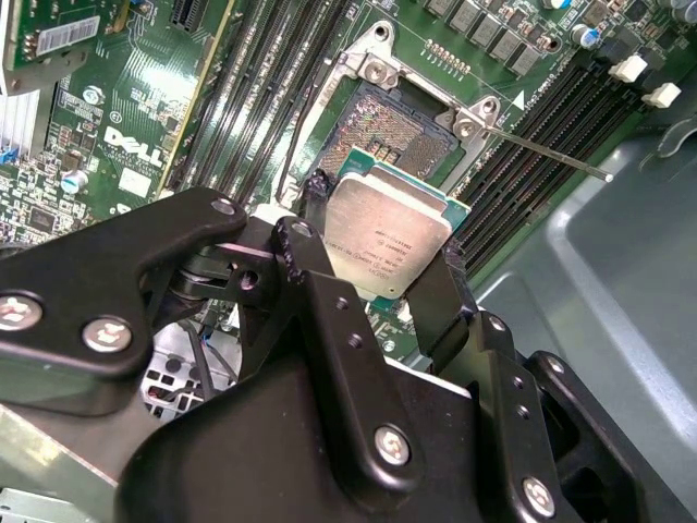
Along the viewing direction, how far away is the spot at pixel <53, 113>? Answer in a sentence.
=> The spot at pixel <53, 113> lies at roughly 18.7cm from the camera.
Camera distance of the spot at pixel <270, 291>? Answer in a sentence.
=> In this image, the depth of the spot at pixel <270, 291> is roughly 10.9cm.
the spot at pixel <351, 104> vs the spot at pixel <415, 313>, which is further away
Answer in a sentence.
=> Out of the spot at pixel <351, 104> and the spot at pixel <415, 313>, the one further from the camera is the spot at pixel <351, 104>.
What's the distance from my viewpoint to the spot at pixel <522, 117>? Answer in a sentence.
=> Seen from the camera, the spot at pixel <522, 117> lies at a depth of 18.8cm.
